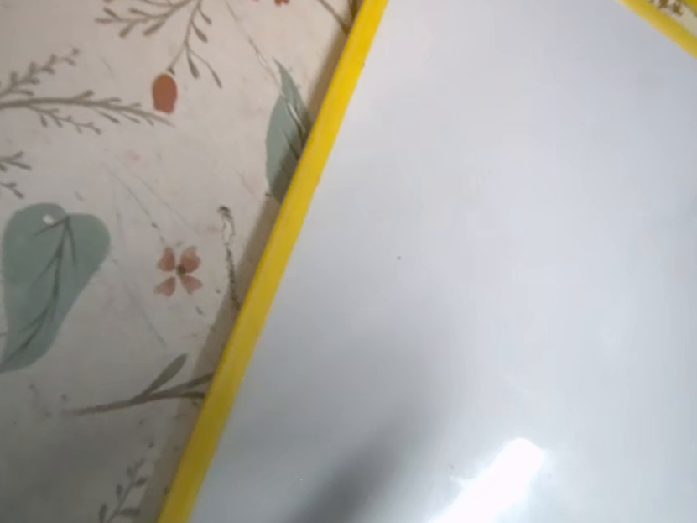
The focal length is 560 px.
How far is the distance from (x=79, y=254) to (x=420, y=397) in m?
0.085

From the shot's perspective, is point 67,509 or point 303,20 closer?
point 67,509

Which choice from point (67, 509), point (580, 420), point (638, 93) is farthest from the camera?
point (638, 93)

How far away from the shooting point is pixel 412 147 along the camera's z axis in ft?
0.484

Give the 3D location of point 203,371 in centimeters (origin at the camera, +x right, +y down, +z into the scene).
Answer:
(-3.2, 2.3, 12.4)

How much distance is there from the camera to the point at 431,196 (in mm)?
148

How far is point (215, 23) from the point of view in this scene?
13.4cm

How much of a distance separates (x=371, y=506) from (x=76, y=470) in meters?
0.066

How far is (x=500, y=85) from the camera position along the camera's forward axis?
0.159m

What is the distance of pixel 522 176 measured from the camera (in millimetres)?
158

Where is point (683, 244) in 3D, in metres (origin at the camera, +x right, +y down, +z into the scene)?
(0.103, -0.005, 0.176)

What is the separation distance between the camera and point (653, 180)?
0.575ft

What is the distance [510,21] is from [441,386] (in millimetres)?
98

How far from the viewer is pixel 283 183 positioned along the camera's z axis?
135 mm

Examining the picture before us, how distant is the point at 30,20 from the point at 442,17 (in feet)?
0.329

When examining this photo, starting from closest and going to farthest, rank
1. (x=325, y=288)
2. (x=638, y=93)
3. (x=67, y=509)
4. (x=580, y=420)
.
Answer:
(x=67, y=509) < (x=325, y=288) < (x=580, y=420) < (x=638, y=93)

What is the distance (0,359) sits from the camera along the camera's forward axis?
0.364 feet

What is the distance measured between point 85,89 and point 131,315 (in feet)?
0.153

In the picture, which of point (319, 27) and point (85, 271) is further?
point (319, 27)

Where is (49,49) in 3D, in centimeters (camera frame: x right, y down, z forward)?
(-6.4, -4.2, 12.0)

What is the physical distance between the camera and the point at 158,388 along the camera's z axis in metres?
0.121

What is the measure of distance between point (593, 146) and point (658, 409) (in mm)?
75

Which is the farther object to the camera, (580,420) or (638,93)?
(638,93)
